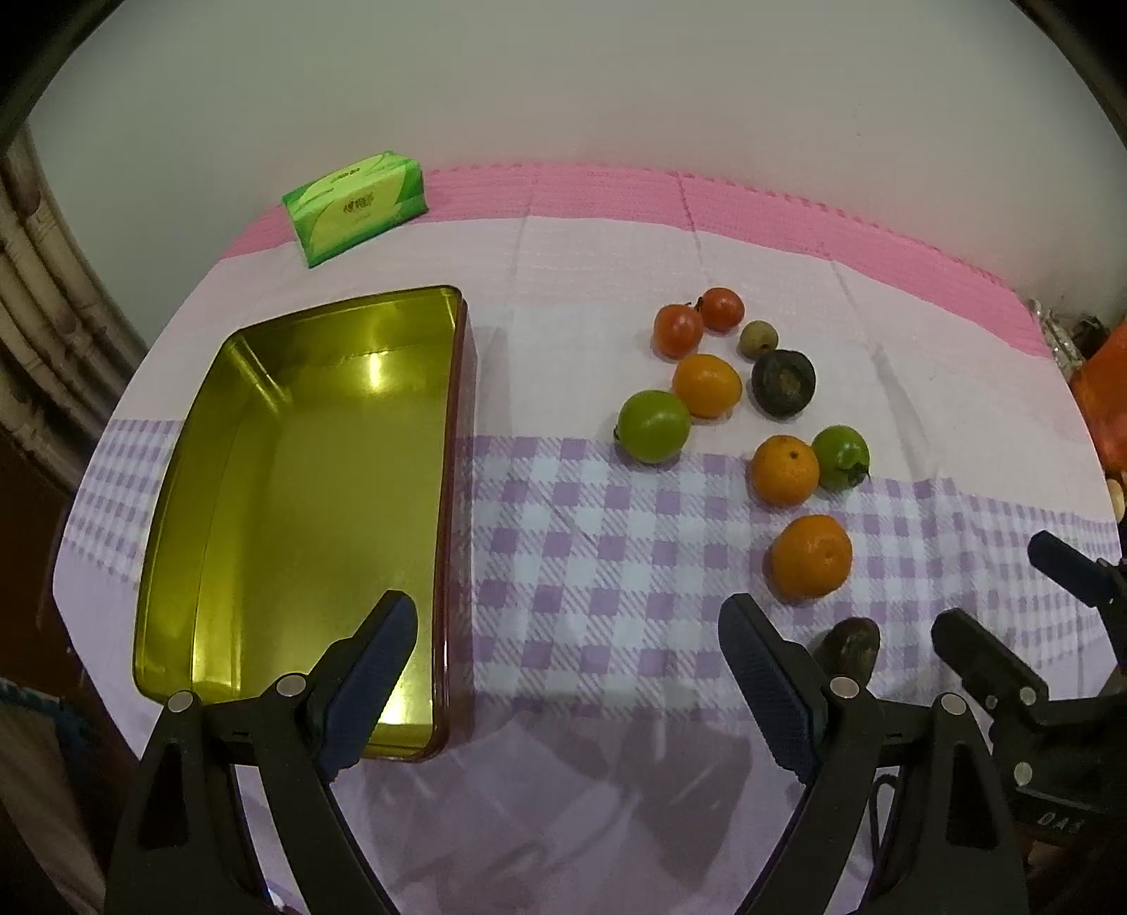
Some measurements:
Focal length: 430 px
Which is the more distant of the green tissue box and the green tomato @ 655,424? the green tissue box
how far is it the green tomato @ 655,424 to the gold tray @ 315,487 186 mm
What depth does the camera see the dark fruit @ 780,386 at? 225 mm
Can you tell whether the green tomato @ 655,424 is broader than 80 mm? no
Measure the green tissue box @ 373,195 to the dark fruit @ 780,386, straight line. 378 mm
